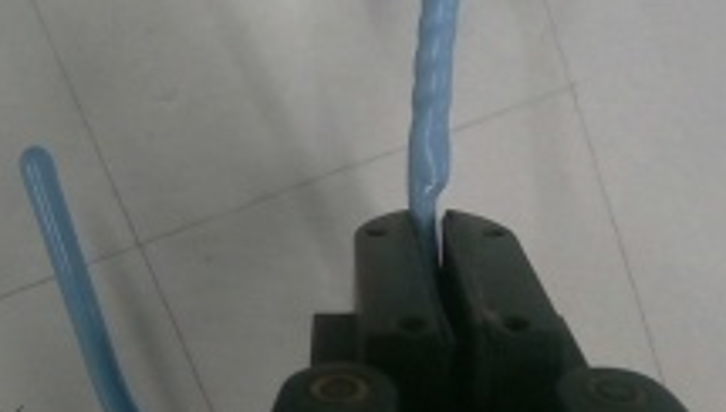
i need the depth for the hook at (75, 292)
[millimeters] Somewhere near 150 mm.
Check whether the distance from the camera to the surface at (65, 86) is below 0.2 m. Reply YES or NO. YES
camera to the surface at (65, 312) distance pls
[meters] Its depth is about 0.151 m.
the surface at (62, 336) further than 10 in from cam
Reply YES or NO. NO
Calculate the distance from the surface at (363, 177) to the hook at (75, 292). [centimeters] 6.4 cm or so.
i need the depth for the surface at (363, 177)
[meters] Somewhere near 0.148 m.
